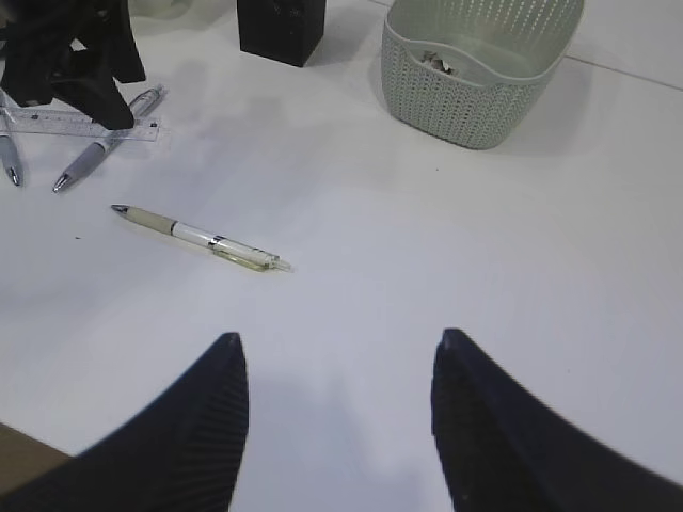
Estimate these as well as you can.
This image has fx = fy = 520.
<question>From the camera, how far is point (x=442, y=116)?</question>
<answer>19 inches</answer>
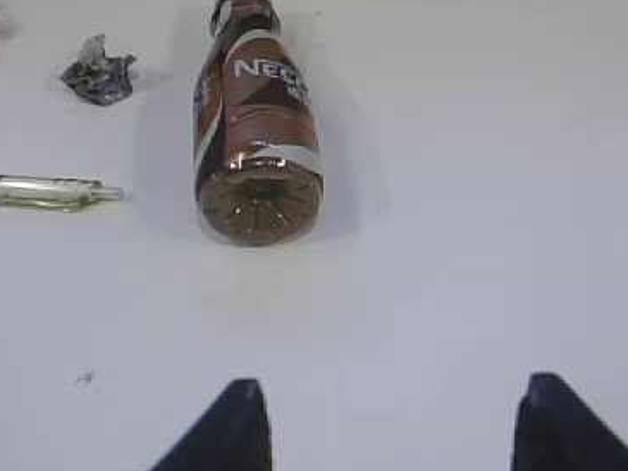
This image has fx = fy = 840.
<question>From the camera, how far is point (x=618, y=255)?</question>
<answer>16 inches</answer>
